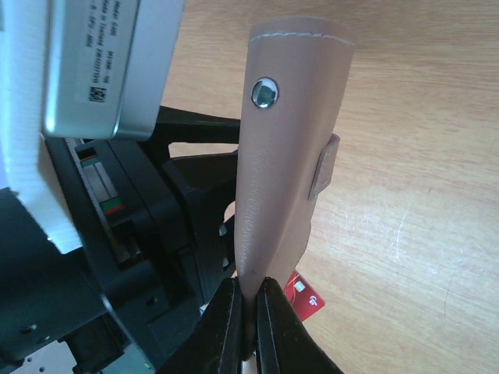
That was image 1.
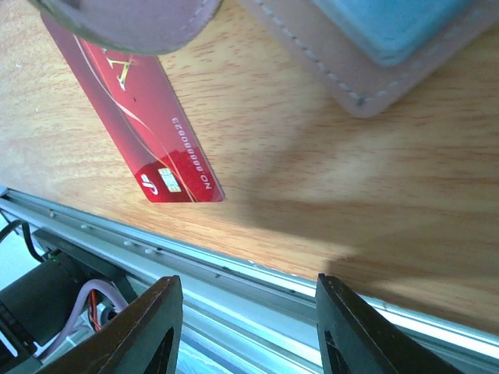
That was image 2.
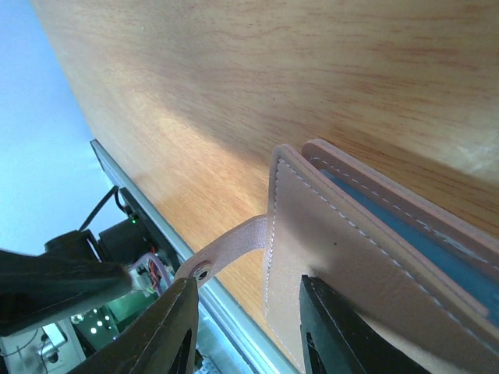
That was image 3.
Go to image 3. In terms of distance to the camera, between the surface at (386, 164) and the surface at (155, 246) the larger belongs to the surface at (155, 246).
